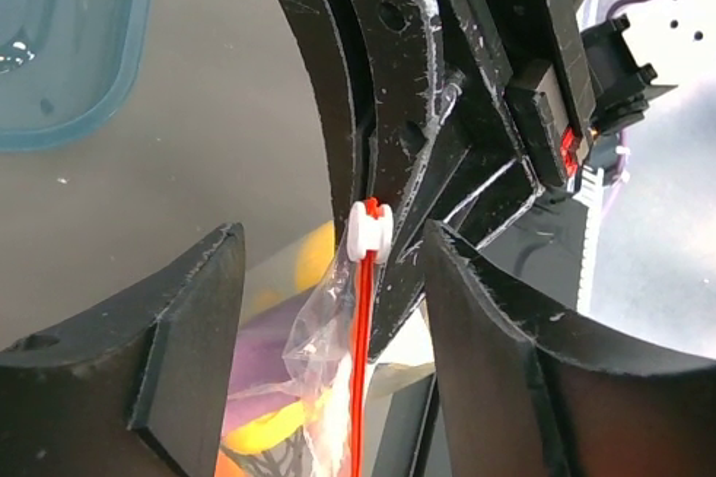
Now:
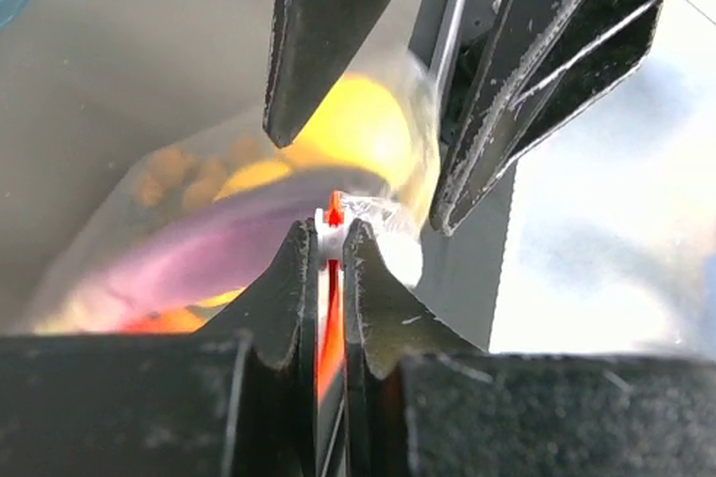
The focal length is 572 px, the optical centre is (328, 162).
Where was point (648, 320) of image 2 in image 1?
out of view
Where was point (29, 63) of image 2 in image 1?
[129, 143]
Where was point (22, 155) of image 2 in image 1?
[124, 224]
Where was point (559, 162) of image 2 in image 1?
[633, 207]
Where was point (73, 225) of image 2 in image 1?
hidden
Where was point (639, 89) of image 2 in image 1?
out of view
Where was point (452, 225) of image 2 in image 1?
moved
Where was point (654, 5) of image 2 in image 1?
moved
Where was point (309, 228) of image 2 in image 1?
moved
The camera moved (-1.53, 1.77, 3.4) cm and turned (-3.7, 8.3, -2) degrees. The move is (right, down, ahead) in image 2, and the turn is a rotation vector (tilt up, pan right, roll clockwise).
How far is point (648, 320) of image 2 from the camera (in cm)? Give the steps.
Same point in image 1: out of view, so can't triangulate
Estimated depth ≈ 61.7 cm
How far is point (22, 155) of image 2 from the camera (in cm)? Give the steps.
Same point in image 1: (124, 224)
Lens distortion: small
Without the rotation = (124, 224) rotated by (3.7, -8.3, 2) degrees = (24, 181)
Disparity in y = 181 - 155 = 26 px
Pixels from centre = 181 - 162 = 19 px
Depth = (focal length × move down - pixels from centre × move ahead) / disparity = (572 × 1.77 - 19 × 3.4) / 26 = (1012.44 - 64.6) / 26 = 947.84 / 26 = 36.5 cm
